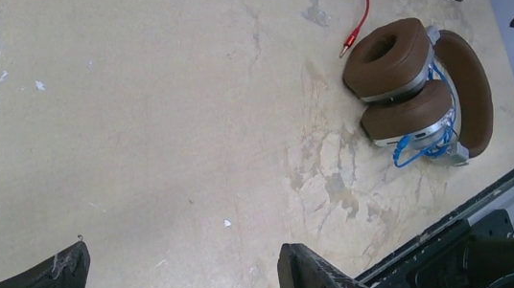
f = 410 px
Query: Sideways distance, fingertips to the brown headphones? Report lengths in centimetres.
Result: Right 16.1 centimeters
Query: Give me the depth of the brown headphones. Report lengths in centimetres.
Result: 36.3 centimeters
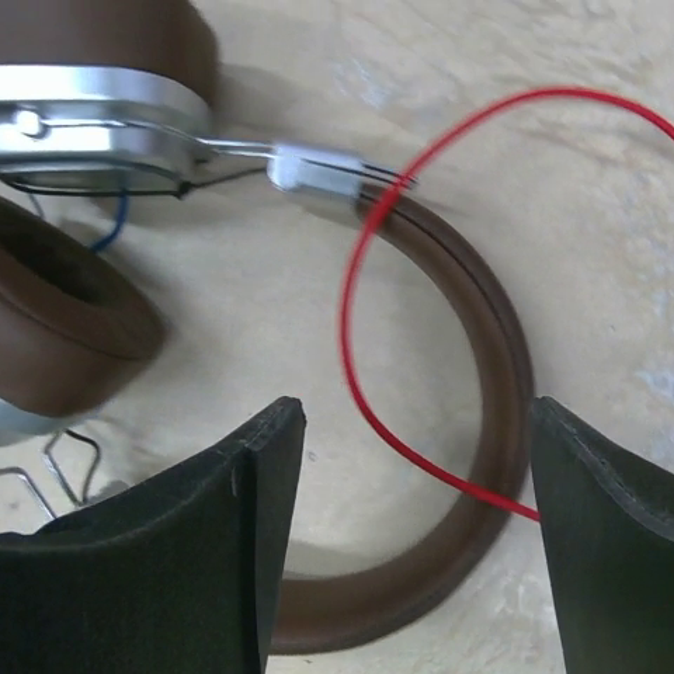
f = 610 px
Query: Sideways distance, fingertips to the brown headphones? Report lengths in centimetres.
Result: Left 8.5 centimeters
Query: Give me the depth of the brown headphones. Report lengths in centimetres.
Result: 14.6 centimeters
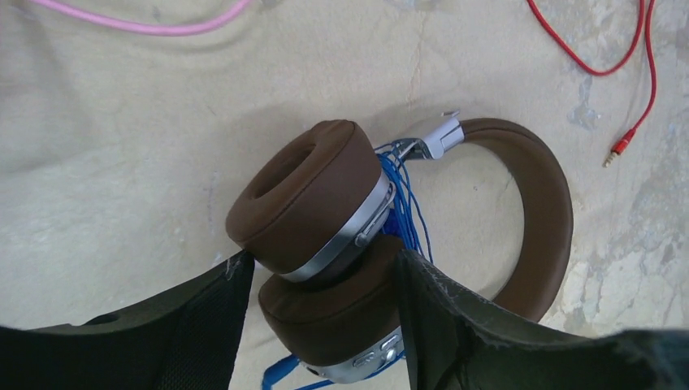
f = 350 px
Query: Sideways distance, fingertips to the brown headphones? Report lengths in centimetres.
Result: Left 0.7 centimeters
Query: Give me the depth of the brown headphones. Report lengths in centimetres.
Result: 13.0 centimeters
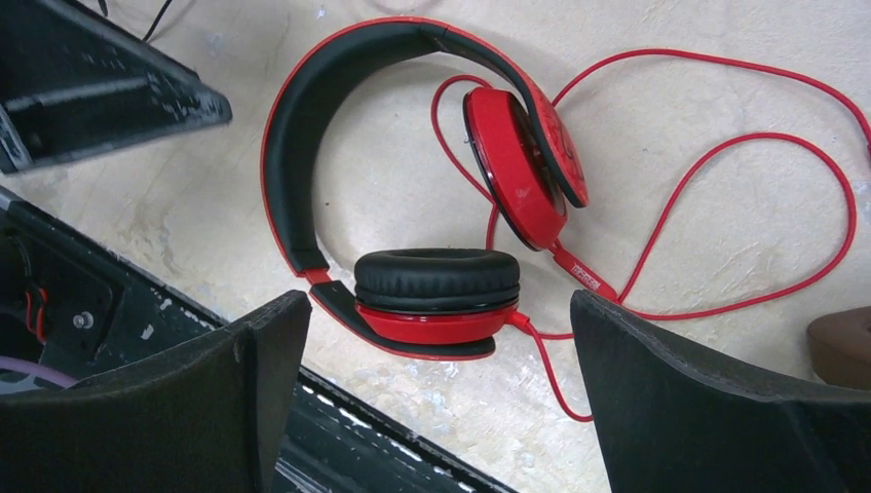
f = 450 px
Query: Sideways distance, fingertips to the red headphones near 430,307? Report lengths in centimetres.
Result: Left 0.4 centimeters
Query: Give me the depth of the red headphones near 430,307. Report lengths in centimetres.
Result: 20.0 centimeters
